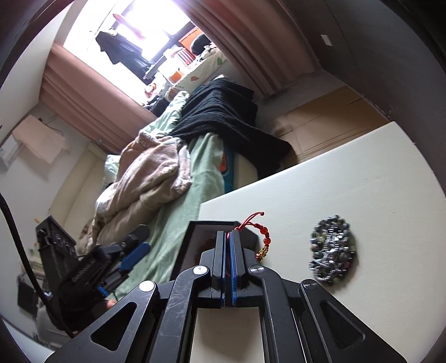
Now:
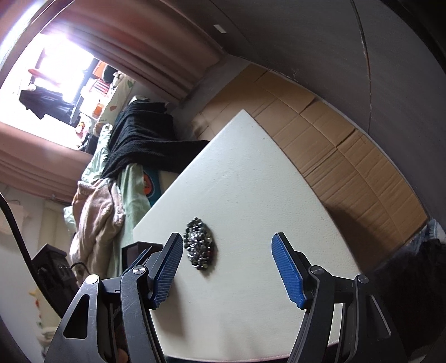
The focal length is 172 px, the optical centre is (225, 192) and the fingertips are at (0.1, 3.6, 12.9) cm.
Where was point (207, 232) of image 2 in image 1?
[351, 239]
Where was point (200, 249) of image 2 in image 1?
[339, 258]
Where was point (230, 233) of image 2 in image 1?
[383, 247]
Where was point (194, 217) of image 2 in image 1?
[334, 215]
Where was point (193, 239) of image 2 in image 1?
[331, 243]
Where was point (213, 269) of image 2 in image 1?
[344, 287]
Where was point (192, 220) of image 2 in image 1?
[330, 218]
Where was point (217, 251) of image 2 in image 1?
[357, 265]
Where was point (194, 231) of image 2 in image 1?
[333, 232]
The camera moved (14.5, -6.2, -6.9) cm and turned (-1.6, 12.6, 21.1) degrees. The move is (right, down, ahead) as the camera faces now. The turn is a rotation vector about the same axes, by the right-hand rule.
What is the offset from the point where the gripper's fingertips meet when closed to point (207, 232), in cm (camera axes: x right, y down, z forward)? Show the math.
Match in image 1: (351, 239)
Lens distortion: too large to triangulate
Depth ≈ 25.9 cm
Right of the camera ≈ -2.7 cm
Down from the camera ≈ 6.3 cm
Offset = (right, down, depth) - fingertips = (-2.7, 6.3, 25.9) - (0.1, 3.6, 12.9) = (-2.8, 2.7, 13.0) cm
Between the fingers? no
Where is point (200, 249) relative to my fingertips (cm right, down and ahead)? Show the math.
Match in image 1: (339, 258)
Lens distortion: too large to triangulate
Depth ≈ 24.8 cm
Right of the camera ≈ -3.7 cm
Down from the camera ≈ 8.7 cm
Offset = (right, down, depth) - fingertips = (-3.7, 8.7, 24.8) - (0.1, 3.6, 12.9) = (-3.8, 5.1, 11.9) cm
Between the fingers? no
